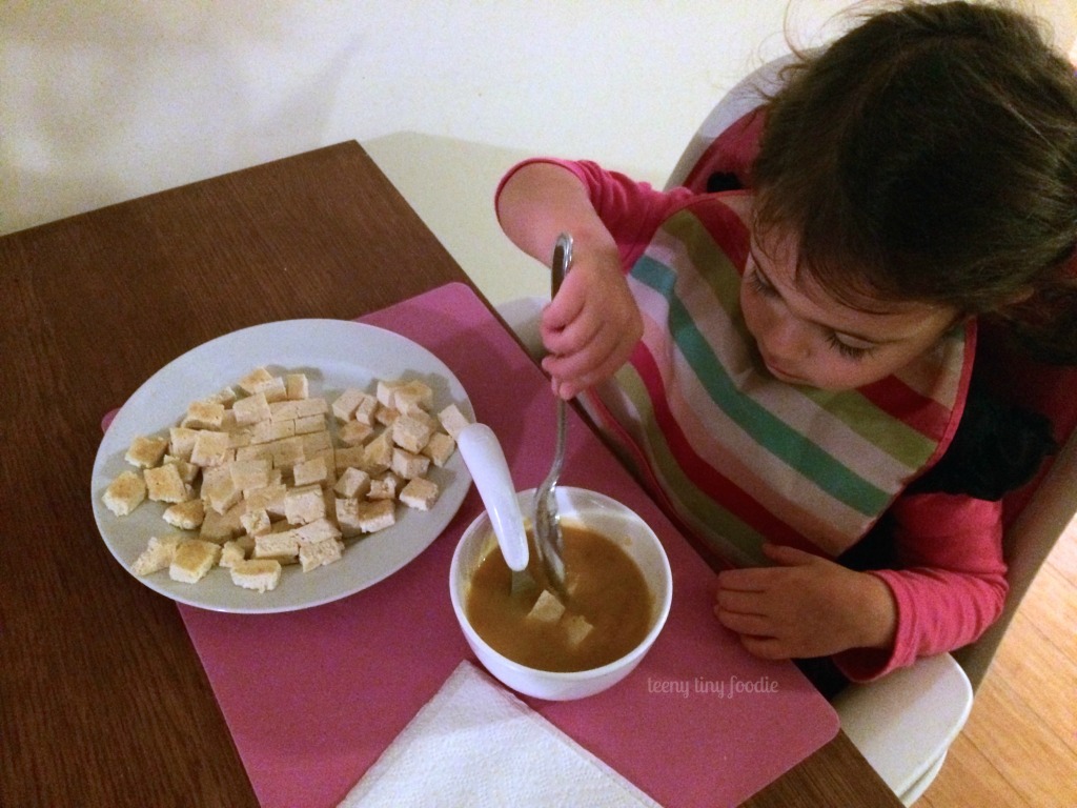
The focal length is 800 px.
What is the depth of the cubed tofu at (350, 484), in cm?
65.2
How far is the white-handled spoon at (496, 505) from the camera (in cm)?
56.3
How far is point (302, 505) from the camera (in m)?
0.63
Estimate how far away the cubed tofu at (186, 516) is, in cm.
63.0
